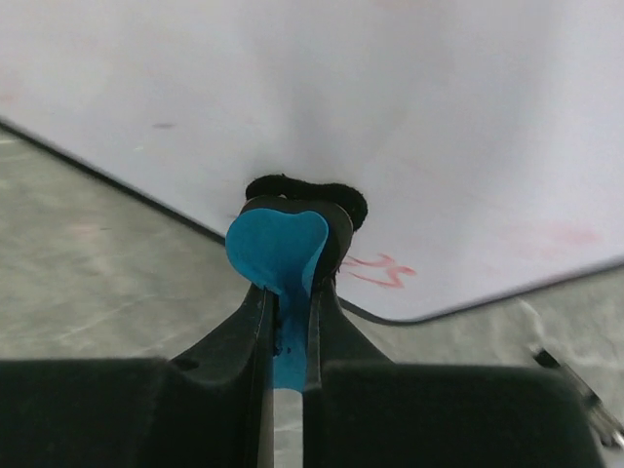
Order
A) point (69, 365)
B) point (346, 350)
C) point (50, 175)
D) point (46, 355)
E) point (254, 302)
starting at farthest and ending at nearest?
point (46, 355) > point (50, 175) > point (254, 302) > point (346, 350) > point (69, 365)

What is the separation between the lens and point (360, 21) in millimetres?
148

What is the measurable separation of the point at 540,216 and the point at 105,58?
20.4cm

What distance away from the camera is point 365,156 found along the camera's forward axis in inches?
6.73

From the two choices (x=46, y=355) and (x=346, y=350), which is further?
(x=46, y=355)

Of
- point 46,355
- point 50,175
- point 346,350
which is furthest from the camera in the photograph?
point 46,355

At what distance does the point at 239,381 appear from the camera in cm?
6.9

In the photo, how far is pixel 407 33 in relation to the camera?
0.507 feet

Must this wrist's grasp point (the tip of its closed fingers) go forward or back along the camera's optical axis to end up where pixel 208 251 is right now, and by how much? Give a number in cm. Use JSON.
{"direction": "forward", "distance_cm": 1.9}

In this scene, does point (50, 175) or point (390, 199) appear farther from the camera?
point (390, 199)

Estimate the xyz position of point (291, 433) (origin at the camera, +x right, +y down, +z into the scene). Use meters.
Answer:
(-0.011, 0.107, 0.227)

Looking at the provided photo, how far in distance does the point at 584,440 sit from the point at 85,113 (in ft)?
0.49

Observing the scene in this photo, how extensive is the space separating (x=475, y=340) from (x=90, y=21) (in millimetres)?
232

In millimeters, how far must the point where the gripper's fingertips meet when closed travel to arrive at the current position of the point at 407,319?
90

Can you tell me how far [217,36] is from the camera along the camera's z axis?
137mm

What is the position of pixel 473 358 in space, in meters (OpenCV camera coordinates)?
(0.094, 0.073, 0.246)

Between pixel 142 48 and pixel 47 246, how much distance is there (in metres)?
0.08

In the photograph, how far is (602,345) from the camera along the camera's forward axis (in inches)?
11.10

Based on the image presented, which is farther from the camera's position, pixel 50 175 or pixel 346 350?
pixel 50 175

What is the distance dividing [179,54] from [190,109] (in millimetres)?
18

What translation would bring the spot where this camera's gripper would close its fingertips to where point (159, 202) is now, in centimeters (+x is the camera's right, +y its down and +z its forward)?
(-5.1, -3.0, 0.5)

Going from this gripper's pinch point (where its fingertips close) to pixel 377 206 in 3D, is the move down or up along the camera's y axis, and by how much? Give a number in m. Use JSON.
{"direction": "up", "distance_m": 0.030}

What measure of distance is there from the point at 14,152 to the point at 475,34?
0.17 m

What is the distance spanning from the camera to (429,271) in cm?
20.8

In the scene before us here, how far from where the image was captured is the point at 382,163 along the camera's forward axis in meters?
0.17

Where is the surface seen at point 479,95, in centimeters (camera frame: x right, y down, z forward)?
(6.9, -5.8, 17.4)

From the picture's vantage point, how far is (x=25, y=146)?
0.13 metres
